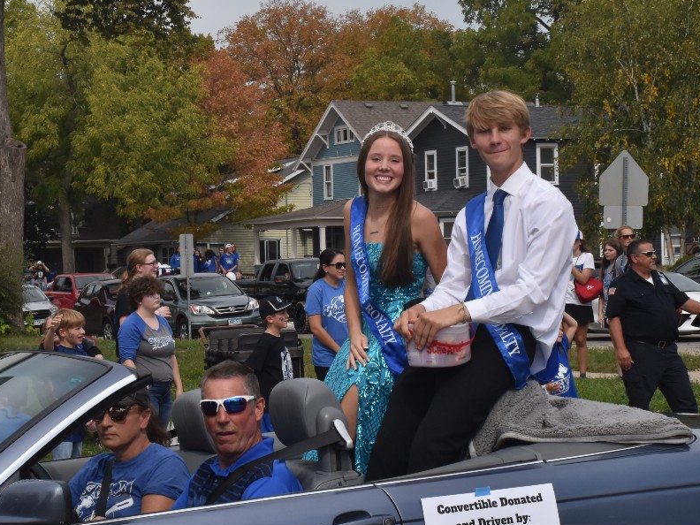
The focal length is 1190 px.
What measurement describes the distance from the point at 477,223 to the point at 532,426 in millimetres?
748

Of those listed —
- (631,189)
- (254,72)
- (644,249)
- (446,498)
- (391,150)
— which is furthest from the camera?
(254,72)

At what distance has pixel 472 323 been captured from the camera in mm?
4102

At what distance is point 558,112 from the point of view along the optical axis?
44.9m

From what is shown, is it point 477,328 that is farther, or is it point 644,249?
point 644,249

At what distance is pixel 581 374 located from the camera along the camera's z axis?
53.6 ft

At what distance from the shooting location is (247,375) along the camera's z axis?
13.9 feet

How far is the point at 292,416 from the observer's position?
4.29 metres

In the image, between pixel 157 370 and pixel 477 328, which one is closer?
pixel 477 328

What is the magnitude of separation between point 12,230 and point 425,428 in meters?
22.9

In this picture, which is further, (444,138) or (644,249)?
(444,138)

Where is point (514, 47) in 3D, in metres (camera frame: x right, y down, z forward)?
(9.38, -12.27, 68.29)

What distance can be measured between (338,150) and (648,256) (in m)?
48.6

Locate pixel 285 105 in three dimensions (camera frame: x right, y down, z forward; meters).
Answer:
(-3.71, -8.97, 67.80)

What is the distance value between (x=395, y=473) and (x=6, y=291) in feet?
66.9

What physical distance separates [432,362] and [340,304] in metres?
4.84

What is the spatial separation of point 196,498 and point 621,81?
37813mm

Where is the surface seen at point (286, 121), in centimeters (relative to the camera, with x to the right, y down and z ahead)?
(-367, -819, 6894)

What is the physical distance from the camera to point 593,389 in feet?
46.4

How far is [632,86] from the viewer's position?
131 feet

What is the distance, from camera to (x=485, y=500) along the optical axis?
3.78 meters

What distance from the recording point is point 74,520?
133 inches

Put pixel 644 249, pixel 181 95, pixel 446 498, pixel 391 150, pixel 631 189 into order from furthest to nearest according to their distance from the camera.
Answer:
pixel 181 95 > pixel 631 189 > pixel 644 249 > pixel 391 150 > pixel 446 498
